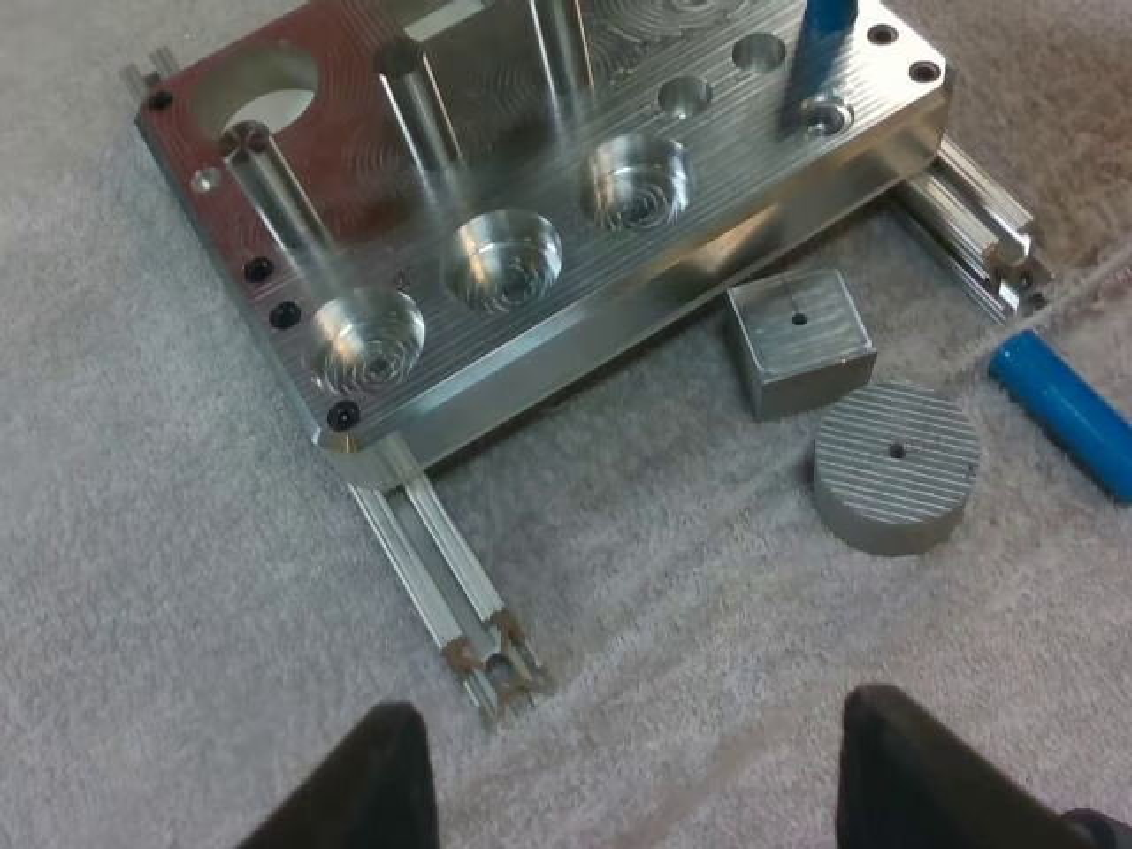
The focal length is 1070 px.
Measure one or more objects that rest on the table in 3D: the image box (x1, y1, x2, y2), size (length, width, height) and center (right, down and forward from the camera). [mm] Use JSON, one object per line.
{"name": "round grey metal block", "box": [814, 384, 980, 557], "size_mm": [49, 47, 28], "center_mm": [104, 17, 344]}
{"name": "square grey metal block", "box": [727, 271, 877, 421], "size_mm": [41, 41, 29], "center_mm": [79, -26, 370]}

